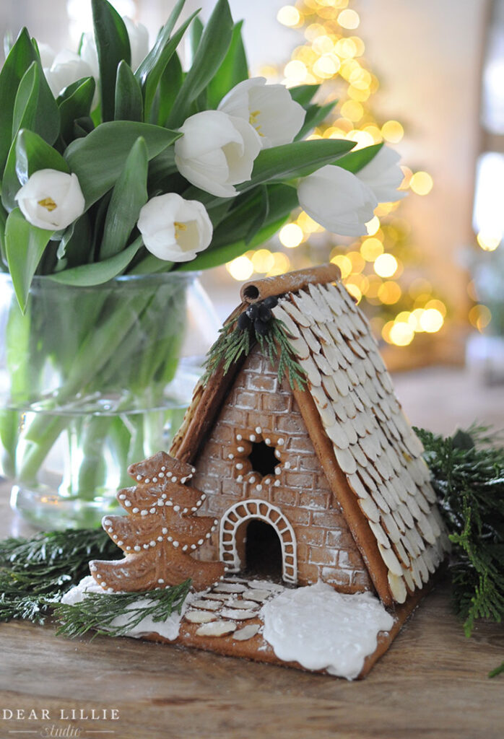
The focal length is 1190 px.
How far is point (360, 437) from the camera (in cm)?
68.4
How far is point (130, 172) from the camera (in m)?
0.667
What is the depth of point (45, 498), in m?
0.798
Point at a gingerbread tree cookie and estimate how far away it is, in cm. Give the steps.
Position in the image: (159, 531)
Opposite edges: (149, 589), (170, 457)
Apparent span = √((170 − 149)² + (589 − 457)²) = 134 px
Actual span ≈ 7.4 cm
Distance from the camera = focal length × actual span / apparent span = 1190 × 7.4 / 134 = 65.7 cm
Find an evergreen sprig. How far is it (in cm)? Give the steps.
Position in the image: (120, 609)
Opposite edges: (56, 619), (186, 597)
Apparent span = √((186 − 56)² + (619 − 597)²) = 132 px
Actual span ≈ 7.2 cm
Distance from the camera = focal length × actual span / apparent span = 1190 × 7.2 / 132 = 64.9 cm
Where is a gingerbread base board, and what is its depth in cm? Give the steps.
Position in the image: (266, 649)
Opposite edges: (144, 638), (401, 626)
Apparent span = √((401 − 144)² + (638 − 626)²) = 257 px
Actual span ≈ 13.6 cm
Distance from the camera = focal length × actual span / apparent span = 1190 × 13.6 / 257 = 63.0 cm
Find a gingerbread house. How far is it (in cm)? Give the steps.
Position in the image: (315, 454)
Opposite edges: (261, 282), (356, 589)
Apparent span = √((356 − 261)² + (589 − 282)²) = 321 px
Actual span ≈ 18.4 cm
Distance from the camera = focal length × actual span / apparent span = 1190 × 18.4 / 321 = 68.2 cm
